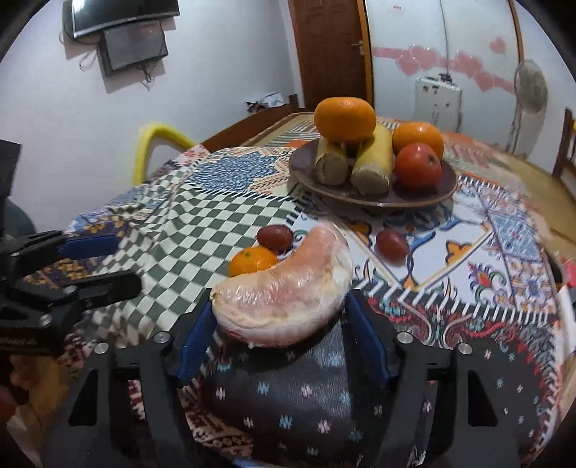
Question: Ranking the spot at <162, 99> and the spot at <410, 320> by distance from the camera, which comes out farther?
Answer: spot at <162, 99>

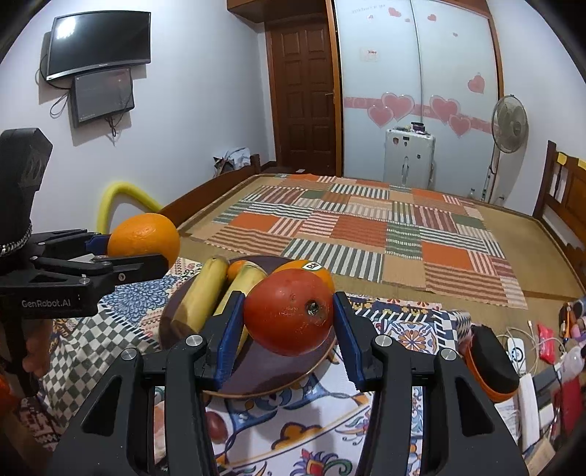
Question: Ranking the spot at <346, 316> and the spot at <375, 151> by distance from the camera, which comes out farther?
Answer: spot at <375, 151>

